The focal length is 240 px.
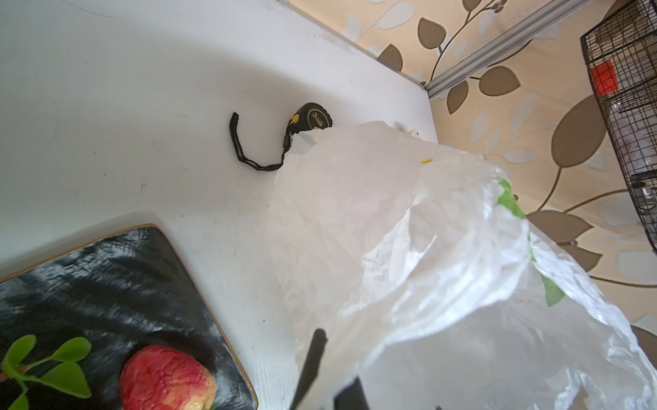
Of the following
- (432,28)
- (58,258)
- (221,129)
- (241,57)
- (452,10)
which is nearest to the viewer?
(58,258)

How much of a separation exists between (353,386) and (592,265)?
70.1 centimetres

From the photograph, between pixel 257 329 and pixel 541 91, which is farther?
pixel 541 91

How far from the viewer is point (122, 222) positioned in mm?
222

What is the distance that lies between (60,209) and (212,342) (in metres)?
0.163

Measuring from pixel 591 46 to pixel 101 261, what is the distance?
736 millimetres

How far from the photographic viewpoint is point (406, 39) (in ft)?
1.854

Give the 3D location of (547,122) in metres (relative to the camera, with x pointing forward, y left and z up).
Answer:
(0.557, -0.508, 0.181)

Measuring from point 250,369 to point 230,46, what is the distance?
1.239ft

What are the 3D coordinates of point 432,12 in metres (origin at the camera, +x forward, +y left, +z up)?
(0.510, -0.220, 0.380)

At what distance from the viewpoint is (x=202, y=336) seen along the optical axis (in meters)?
0.226

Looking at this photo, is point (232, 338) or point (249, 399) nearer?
point (249, 399)

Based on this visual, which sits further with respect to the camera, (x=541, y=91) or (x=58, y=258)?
(x=541, y=91)

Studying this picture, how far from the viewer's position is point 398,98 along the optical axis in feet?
1.959

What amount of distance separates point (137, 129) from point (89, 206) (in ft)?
0.264

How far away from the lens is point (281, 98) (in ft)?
1.208

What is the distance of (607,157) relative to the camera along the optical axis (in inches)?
19.01

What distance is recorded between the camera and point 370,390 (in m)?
0.246

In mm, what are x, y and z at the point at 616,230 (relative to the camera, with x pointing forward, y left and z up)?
(474, -573, -48)

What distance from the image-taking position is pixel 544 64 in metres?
0.559

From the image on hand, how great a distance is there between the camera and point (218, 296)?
10.11 inches

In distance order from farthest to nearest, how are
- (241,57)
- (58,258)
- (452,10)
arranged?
1. (452,10)
2. (241,57)
3. (58,258)

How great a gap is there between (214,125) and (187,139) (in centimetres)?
3.8
